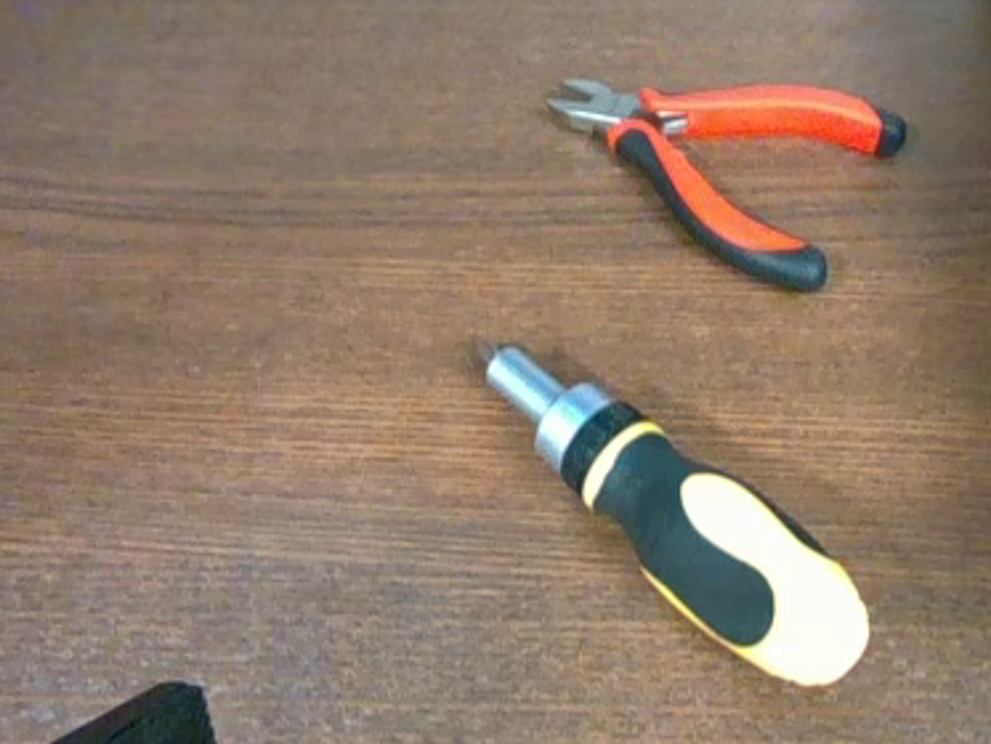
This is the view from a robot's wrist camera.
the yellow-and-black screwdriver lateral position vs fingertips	1.4 cm right
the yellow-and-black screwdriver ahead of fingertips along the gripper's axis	8.0 cm
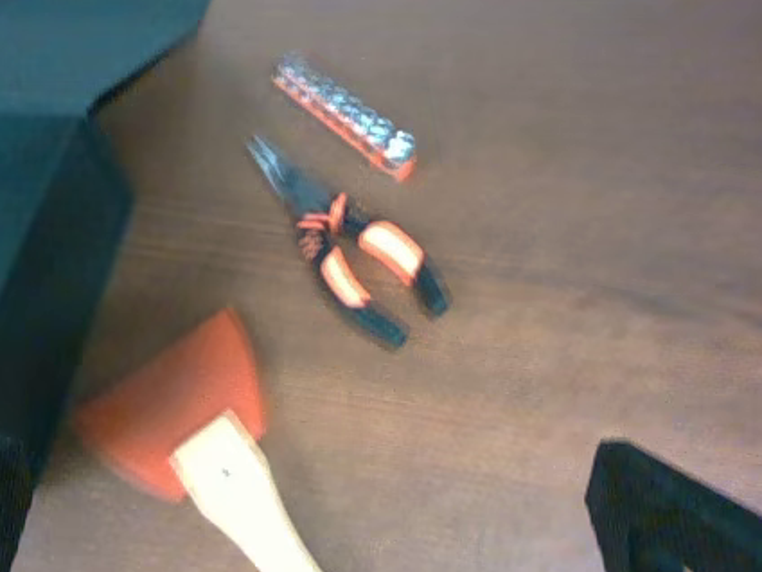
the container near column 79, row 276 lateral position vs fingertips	12.1 cm left
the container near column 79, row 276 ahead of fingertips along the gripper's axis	20.2 cm
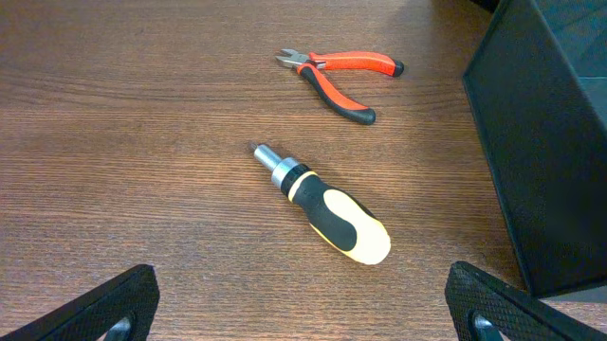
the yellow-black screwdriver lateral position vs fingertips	1.4 cm right
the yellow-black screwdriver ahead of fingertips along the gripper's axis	7.9 cm
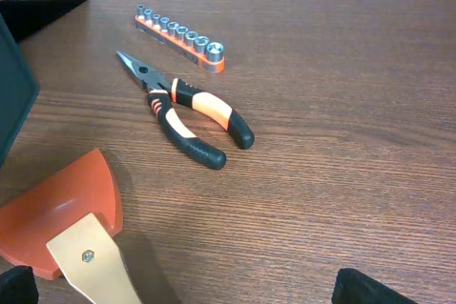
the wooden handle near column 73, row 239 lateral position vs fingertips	6.8 cm left
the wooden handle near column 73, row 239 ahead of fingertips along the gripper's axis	8.2 cm
